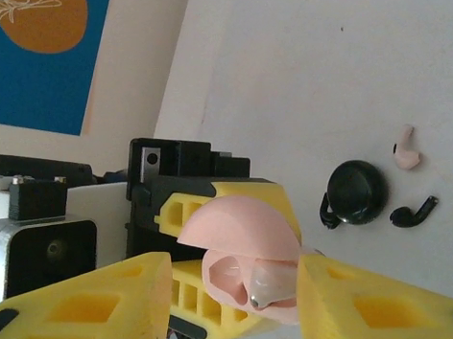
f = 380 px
Ranking the objects by how close they appear to the image's bottom edge, closest first, does the pale pink earbud @ <407, 158> rank above the black earbud @ <402, 216>?
no

In a left-right flipped copy of this image, is the gripper to the left or right of the pale pink earbud @ <407, 158>?
right

If this photo were rotated a quarter turn anticlockwise, which part would the pale pink earbud @ <407, 158> end up in, bottom or top?
top

From the camera's view, which side of the black earbud @ <402, 216>, right or left, is nearer to the gripper?
left

